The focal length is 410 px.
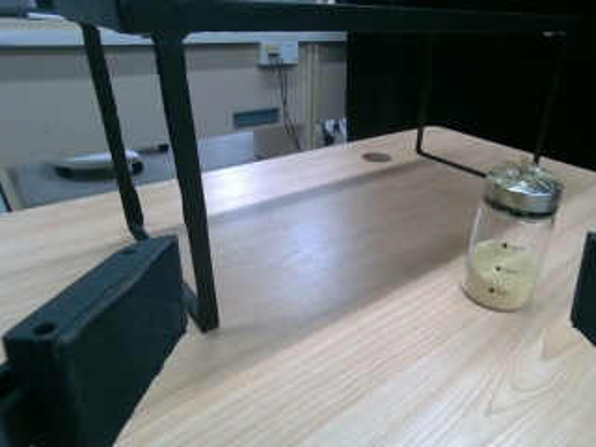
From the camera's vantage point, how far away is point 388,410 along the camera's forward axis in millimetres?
274

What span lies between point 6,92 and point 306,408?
5.033 ft

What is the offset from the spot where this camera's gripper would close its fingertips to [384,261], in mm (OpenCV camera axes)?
(76, 35, 330)

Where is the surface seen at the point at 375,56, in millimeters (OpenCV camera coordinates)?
(325, -696, 1669)

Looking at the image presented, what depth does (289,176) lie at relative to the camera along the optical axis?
68.0 cm

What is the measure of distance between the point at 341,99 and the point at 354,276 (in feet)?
5.762

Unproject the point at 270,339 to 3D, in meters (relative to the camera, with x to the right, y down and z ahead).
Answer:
(-0.022, 0.096, 0.338)

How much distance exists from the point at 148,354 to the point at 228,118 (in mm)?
1802

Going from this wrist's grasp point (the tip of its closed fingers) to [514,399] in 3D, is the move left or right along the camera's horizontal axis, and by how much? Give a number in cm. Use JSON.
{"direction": "right", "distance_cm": 13.6}

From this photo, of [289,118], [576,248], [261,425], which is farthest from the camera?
[289,118]

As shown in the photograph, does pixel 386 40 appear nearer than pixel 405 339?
No

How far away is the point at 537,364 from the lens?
12.05 inches

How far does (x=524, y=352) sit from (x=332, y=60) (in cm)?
180.7

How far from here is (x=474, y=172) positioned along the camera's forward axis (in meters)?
0.694

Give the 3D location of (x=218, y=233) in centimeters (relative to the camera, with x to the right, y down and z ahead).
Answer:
(-9.4, 1.2, 50.2)

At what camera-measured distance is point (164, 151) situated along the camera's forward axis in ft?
8.125

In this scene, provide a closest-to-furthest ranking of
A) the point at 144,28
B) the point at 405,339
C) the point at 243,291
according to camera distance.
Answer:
the point at 144,28, the point at 405,339, the point at 243,291

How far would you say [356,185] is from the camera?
64.3 cm

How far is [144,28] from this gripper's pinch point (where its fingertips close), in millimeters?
170

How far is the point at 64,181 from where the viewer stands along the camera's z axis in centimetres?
205.4

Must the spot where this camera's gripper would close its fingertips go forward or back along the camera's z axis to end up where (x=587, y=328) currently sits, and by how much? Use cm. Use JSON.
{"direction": "back", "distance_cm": 2.8}

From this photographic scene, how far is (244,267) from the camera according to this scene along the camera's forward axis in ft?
1.427

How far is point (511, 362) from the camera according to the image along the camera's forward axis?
30.8 cm

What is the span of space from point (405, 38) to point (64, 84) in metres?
1.238

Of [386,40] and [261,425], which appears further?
[386,40]

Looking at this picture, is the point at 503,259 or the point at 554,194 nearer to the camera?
the point at 554,194
